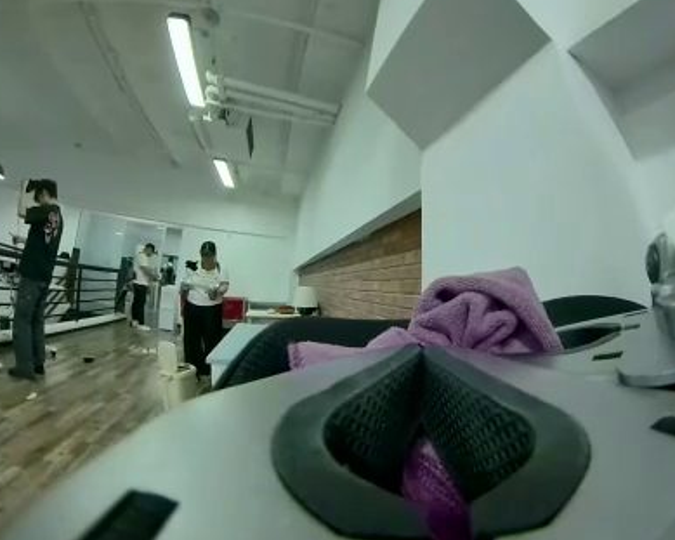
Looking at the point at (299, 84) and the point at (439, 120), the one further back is the point at (299, 84).
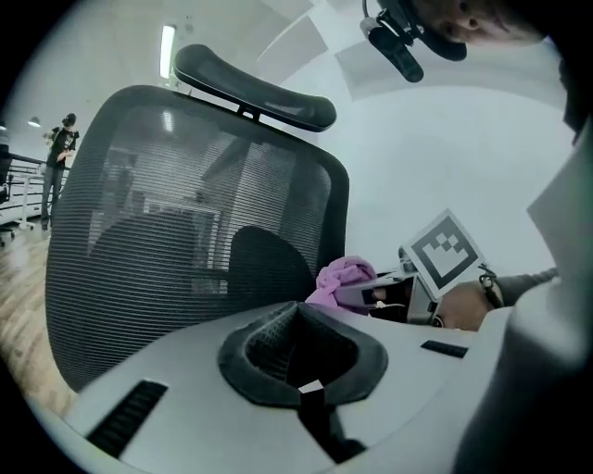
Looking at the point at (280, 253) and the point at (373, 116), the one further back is the point at (373, 116).
